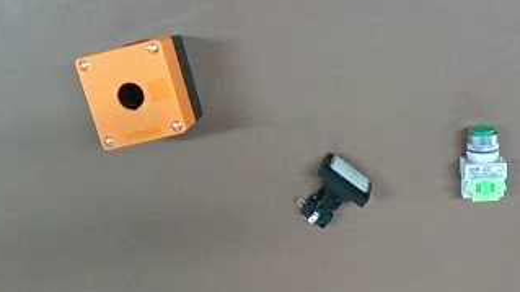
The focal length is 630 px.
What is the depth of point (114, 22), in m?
0.55
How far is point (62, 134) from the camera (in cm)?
57.8
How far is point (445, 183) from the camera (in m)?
0.59
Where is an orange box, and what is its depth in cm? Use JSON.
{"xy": [139, 88], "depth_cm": 51.5}
